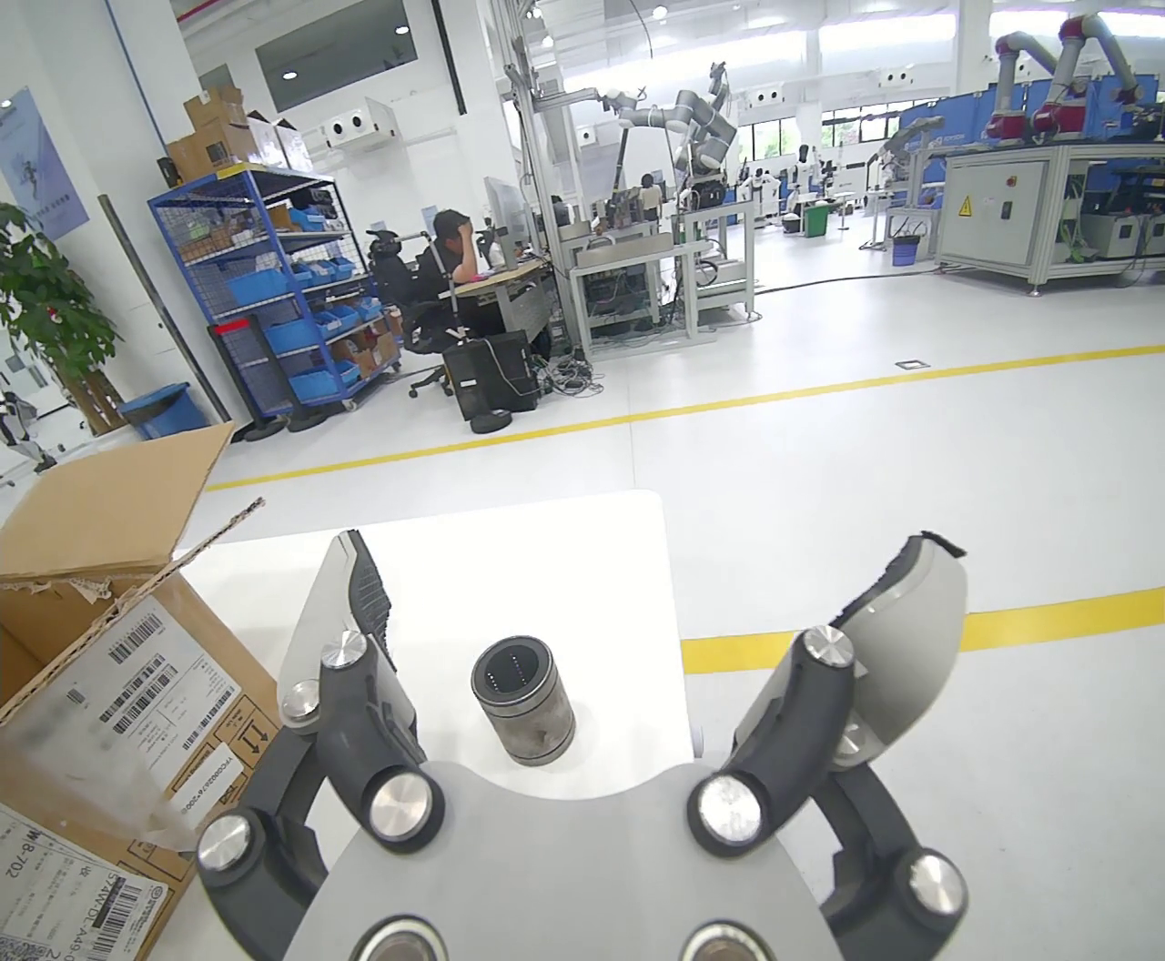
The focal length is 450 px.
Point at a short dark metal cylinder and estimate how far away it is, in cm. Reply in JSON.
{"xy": [523, 699], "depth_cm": 25.1}
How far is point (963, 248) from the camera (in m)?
3.204
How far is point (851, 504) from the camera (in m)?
1.343
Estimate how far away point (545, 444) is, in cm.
220.5
